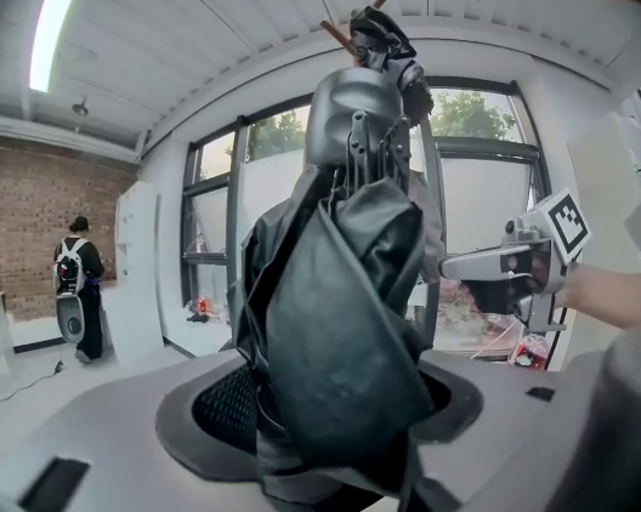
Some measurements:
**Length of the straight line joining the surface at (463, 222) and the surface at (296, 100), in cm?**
177.5 centimeters

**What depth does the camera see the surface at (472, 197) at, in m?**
1.029 meters

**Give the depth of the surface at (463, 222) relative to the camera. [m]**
1.067 meters

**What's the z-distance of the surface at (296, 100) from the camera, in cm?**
141.8 centimeters

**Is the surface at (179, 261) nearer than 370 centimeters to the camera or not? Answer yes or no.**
Yes

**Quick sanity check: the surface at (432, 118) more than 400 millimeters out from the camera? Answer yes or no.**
Yes

